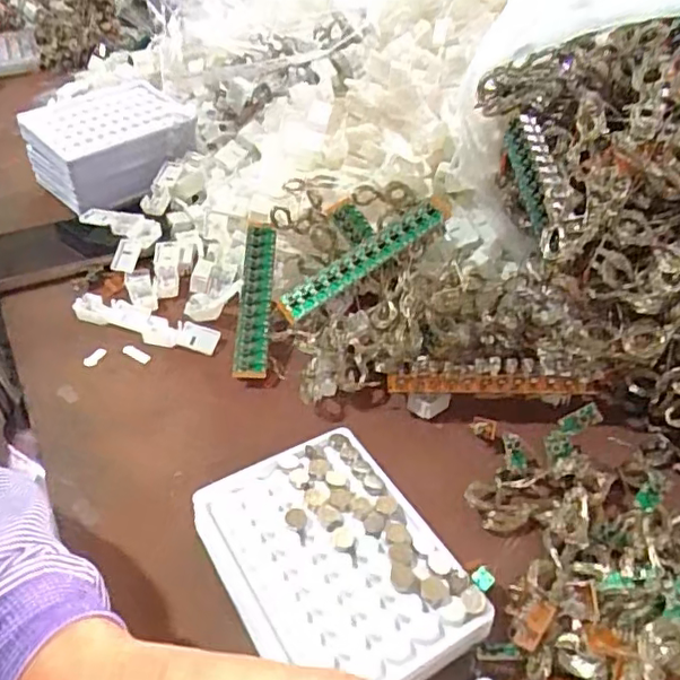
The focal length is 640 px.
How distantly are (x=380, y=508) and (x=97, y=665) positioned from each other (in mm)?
158

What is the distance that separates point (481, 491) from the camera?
0.36 m

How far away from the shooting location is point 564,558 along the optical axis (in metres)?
0.33

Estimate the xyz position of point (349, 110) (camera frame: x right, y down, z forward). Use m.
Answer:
(0.009, -0.207, 0.574)

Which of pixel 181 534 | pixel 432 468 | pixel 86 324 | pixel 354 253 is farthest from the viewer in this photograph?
pixel 86 324

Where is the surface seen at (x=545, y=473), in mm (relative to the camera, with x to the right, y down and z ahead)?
(115, 75, 359)

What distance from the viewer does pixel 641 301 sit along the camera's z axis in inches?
14.42

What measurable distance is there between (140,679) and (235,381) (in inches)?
9.74

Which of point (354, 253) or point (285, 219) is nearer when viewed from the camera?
point (354, 253)

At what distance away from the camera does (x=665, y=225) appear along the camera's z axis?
0.38 m

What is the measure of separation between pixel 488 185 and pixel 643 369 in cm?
19.4

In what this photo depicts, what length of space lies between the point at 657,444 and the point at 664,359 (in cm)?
5.8

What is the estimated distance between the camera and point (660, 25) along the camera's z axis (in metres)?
0.48

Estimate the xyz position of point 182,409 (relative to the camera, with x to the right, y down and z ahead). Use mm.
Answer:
(-102, 45, 414)

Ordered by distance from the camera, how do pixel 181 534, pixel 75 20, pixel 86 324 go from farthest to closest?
pixel 75 20 → pixel 86 324 → pixel 181 534

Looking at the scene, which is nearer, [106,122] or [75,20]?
[106,122]

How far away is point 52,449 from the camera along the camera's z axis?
15.49 inches

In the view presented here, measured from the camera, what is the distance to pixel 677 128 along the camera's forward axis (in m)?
0.35

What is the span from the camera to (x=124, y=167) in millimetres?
577

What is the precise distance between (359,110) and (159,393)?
0.31m

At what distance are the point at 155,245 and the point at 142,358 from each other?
0.12m

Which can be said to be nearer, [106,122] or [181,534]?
[181,534]

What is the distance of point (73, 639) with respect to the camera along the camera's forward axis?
217 millimetres
